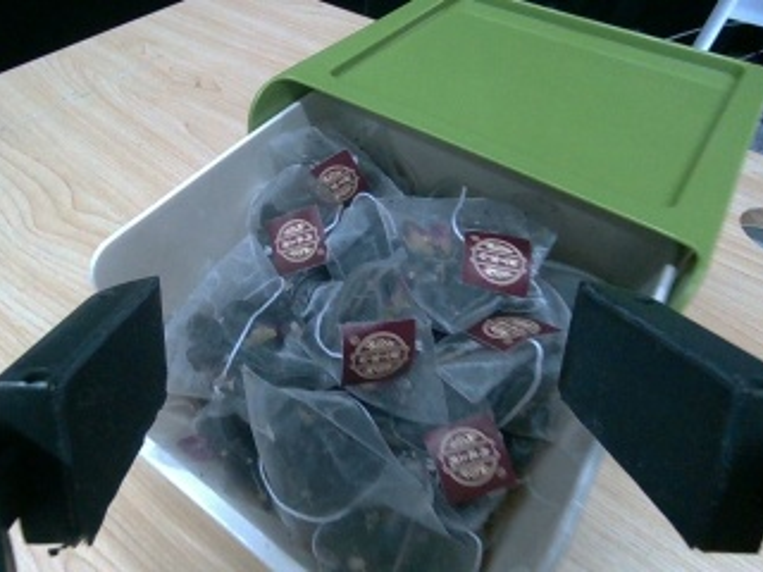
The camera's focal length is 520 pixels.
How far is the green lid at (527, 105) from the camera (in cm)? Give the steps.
Real size ≈ 13.7 cm
Endpoints: (355, 34), (731, 190)
Size in the image = √((731 − 355)² + (190 − 34)²) = 407 px
Depth = focal length × real size / size in the image = 520 × 13.7 / 407 = 17.5 cm
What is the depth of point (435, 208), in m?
0.17
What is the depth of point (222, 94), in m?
0.42
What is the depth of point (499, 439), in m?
0.14
